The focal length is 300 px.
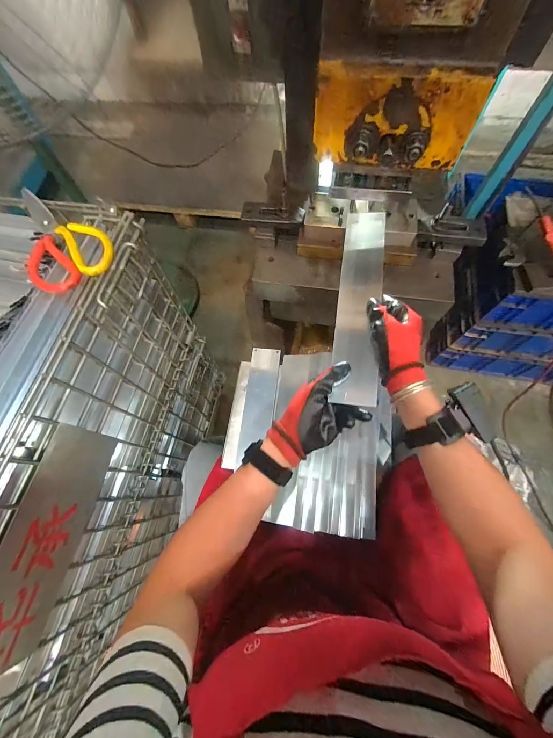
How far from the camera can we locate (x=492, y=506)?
0.971ft

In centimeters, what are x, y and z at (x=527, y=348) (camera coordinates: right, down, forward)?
(80.8, -6.7, 97.3)

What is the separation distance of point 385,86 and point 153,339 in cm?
50.6

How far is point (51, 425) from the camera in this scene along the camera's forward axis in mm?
395

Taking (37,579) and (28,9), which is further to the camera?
(28,9)

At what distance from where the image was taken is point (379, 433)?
58.9 centimetres

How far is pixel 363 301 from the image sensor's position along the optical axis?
17.42 inches

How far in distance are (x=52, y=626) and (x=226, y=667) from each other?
1.370 ft

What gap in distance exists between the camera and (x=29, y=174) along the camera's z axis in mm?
1483

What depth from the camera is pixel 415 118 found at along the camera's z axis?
32.0 cm

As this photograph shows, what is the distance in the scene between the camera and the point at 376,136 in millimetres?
343

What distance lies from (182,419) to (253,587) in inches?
19.11

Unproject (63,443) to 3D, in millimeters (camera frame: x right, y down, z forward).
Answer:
(-291, 102, 414)

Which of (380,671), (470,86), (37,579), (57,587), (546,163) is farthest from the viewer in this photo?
(546,163)

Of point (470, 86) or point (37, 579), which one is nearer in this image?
point (470, 86)

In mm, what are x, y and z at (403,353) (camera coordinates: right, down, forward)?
(161, -20, 383)

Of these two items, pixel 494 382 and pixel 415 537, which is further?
pixel 494 382

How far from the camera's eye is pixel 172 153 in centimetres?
175.8

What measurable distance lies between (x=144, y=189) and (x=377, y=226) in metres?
1.22

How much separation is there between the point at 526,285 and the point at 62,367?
942 millimetres

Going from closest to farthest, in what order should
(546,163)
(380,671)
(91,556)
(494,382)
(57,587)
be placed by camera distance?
(380,671)
(57,587)
(91,556)
(494,382)
(546,163)

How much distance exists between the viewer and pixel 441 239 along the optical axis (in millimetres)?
518

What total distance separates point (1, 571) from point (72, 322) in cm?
30.4
